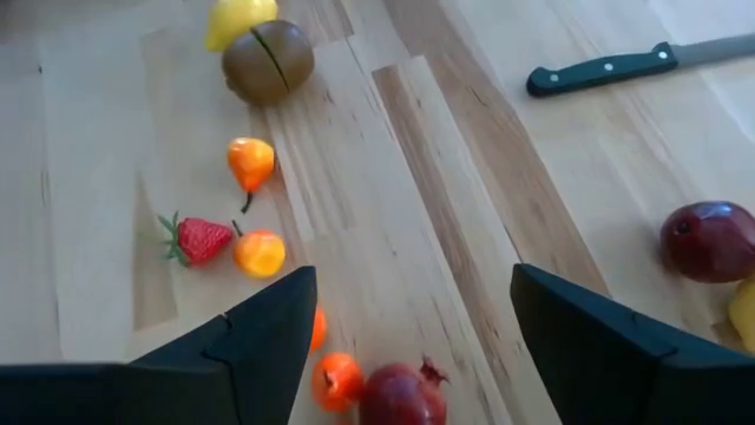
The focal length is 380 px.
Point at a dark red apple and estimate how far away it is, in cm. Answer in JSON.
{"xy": [709, 228], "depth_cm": 20.9}
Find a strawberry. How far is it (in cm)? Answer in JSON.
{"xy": [201, 237], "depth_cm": 24.4}
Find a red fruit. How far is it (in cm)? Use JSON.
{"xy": [402, 400], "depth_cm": 19.4}
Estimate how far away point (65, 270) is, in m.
0.270
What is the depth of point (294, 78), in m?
0.275
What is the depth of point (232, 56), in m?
0.261
